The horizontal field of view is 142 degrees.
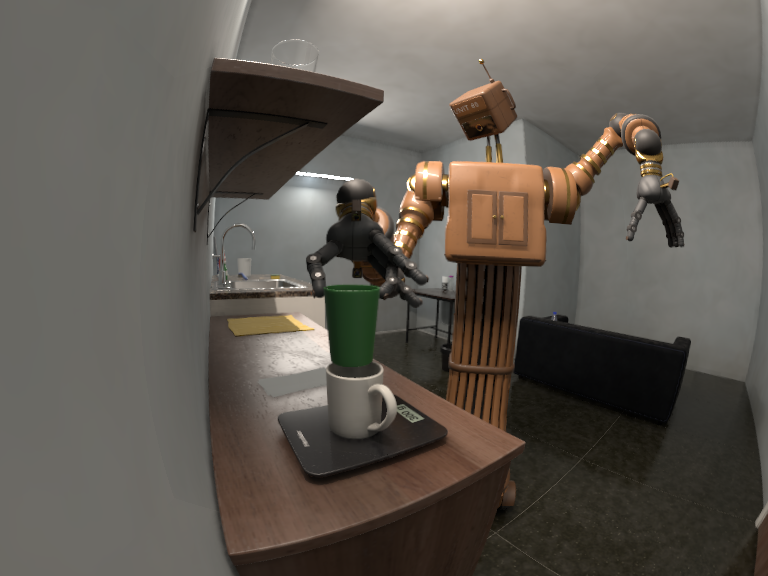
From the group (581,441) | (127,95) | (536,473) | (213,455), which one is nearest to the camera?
(127,95)

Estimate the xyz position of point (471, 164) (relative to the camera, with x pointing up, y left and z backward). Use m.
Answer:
(0.385, -0.273, -0.891)

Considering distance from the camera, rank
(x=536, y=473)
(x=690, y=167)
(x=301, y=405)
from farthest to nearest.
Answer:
(x=690, y=167)
(x=536, y=473)
(x=301, y=405)

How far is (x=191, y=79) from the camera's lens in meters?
0.172

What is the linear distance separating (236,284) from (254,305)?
621mm

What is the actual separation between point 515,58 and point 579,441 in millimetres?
2769

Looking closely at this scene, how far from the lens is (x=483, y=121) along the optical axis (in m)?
0.875

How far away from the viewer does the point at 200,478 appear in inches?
7.76

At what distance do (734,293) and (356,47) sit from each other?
14.736 feet

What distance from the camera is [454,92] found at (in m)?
2.495

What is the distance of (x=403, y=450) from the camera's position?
37.0cm

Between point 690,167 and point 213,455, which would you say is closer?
point 213,455

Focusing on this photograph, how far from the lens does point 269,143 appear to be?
0.420 meters

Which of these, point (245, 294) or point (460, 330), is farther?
point (245, 294)

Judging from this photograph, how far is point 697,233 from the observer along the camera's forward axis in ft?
7.323

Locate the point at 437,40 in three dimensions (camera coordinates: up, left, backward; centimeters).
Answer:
(178.5, -38.6, -172.1)

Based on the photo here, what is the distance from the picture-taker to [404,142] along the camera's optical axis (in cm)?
398.1

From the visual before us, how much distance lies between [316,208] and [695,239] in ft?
15.358

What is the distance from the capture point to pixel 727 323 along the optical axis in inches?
75.15

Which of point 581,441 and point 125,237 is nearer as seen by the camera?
point 125,237

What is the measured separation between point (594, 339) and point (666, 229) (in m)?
1.815

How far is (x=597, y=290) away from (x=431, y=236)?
8.105 ft

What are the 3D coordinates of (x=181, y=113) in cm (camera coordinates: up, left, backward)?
(12.7, 14.7, -16.7)
